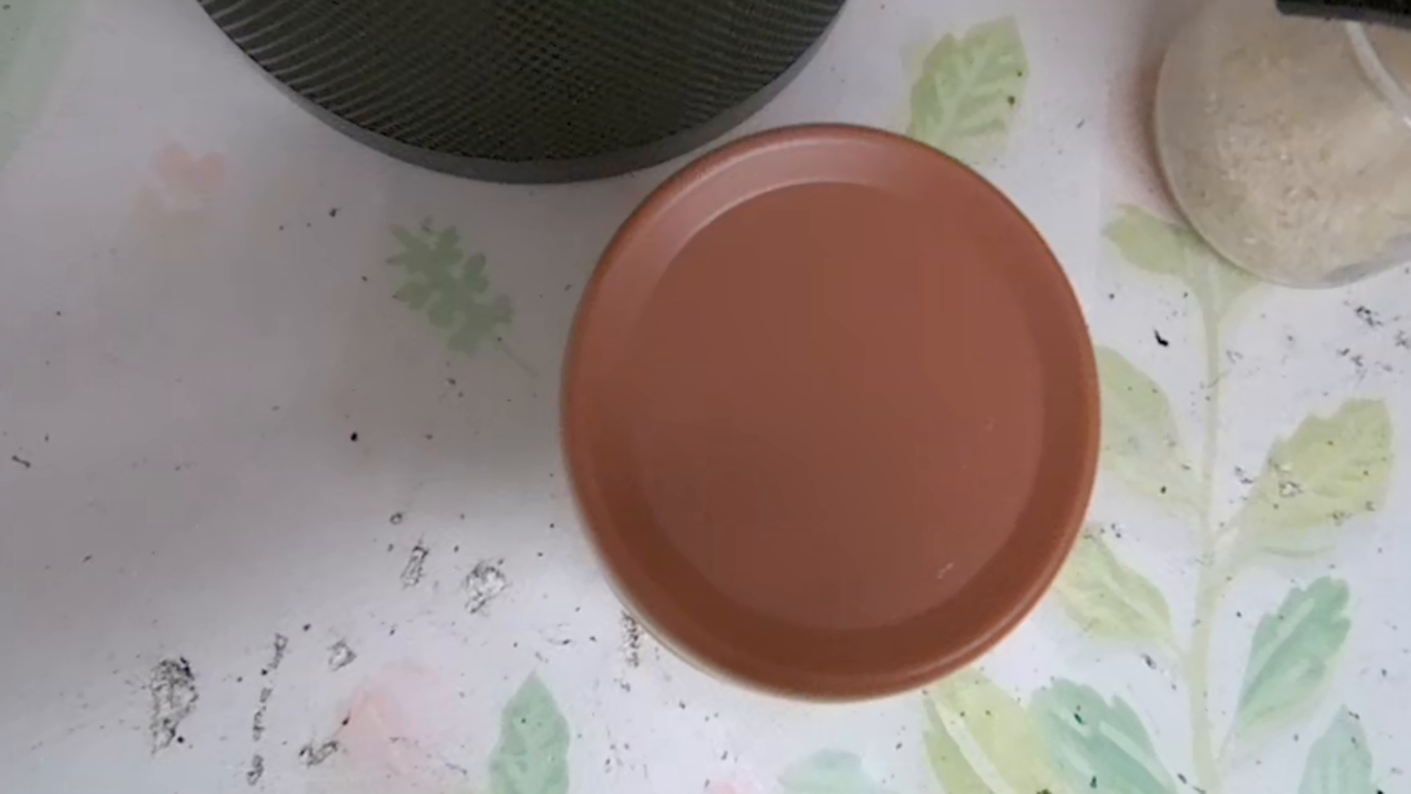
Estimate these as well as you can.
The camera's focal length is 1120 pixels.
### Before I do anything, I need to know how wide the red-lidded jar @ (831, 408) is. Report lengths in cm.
Approx. 7.9 centimeters.

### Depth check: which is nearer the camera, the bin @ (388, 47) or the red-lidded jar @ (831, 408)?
The red-lidded jar.

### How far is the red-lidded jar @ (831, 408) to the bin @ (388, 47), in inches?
Approx. 4.9 inches.

